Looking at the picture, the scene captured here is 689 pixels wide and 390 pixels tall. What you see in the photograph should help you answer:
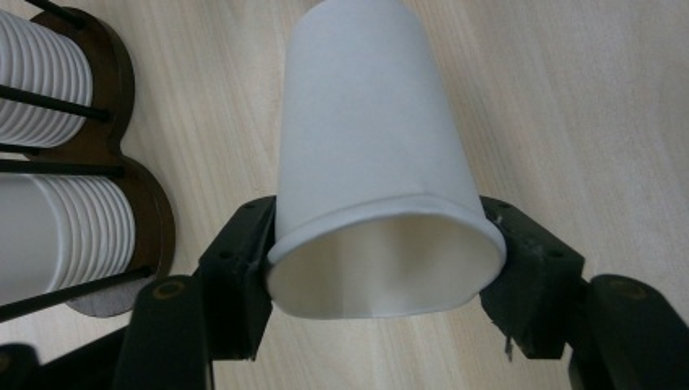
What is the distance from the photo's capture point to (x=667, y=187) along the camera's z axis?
155 mm

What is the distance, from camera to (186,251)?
0.222 metres

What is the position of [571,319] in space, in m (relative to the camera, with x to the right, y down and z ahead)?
(0.044, 0.024, 0.068)

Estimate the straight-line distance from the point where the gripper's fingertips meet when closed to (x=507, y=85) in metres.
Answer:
0.111

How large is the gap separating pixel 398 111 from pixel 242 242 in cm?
4.2

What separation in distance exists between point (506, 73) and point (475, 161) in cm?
4.5

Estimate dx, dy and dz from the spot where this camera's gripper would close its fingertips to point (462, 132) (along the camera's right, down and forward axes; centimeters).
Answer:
(5.0, -3.8, 6.6)

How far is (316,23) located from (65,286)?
0.626 feet

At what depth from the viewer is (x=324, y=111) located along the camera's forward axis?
7.5cm

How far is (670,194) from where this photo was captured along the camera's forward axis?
15.5 cm

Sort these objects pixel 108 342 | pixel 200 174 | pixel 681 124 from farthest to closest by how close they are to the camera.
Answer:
pixel 200 174
pixel 681 124
pixel 108 342

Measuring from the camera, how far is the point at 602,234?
16.2 cm

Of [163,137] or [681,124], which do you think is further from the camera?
[163,137]

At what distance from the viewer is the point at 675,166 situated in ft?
0.507

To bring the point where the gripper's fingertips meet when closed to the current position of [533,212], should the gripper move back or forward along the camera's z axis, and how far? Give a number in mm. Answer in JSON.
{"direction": "forward", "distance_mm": 57}

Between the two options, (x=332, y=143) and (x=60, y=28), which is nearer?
(x=332, y=143)

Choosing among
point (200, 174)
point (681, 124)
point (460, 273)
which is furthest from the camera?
point (200, 174)

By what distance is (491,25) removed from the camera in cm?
17.4

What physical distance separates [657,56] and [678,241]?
8.3cm

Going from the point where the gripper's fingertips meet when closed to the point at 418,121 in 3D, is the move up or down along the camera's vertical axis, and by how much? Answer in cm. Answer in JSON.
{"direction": "up", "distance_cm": 2.2}

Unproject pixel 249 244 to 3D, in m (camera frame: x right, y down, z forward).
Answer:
(-0.019, 0.010, 0.073)

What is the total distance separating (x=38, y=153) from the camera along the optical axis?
0.238m

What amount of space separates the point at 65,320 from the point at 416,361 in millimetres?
247

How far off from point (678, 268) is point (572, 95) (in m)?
0.090

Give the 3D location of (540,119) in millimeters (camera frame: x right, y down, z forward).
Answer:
(95, -36, 169)

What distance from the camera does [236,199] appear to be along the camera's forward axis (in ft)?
0.696
